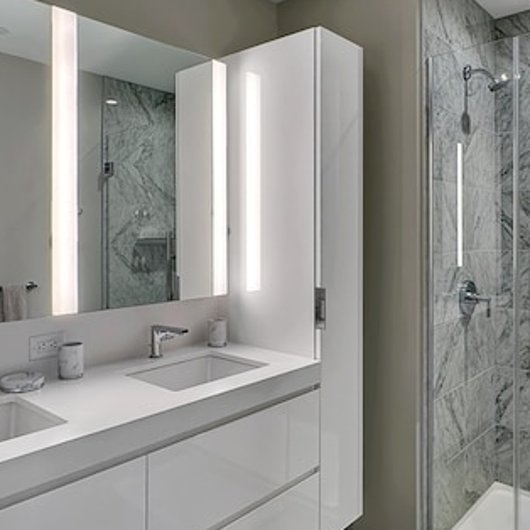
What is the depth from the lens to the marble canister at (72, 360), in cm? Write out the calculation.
Edge pixels: (71, 341), (71, 379)
Physical span across the line of sight ≈ 12.6 cm
Span in pixels = 379 − 341 = 38 px
Focal length ≈ 530 px
Depth = focal length × physical span ÷ span in pixels = 530 × 12.6 ÷ 38 = 175.7 cm
